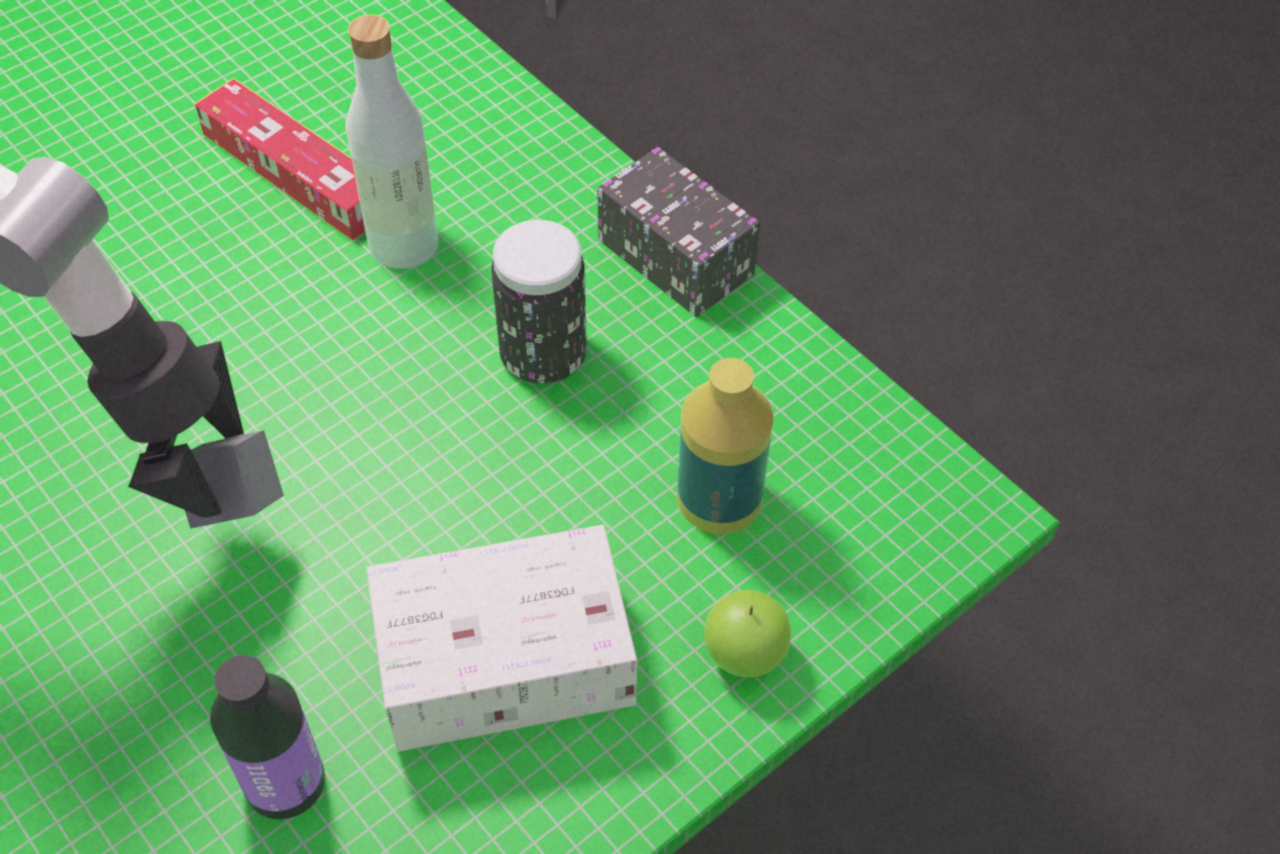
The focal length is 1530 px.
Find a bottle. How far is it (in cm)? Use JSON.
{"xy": [389, 153], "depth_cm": 119.4}
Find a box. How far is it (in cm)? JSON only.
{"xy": [284, 154], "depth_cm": 132.7}
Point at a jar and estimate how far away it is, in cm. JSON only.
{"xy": [540, 301], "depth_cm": 114.5}
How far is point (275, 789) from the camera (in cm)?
97.5
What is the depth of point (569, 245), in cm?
115.3
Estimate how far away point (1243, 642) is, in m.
1.79
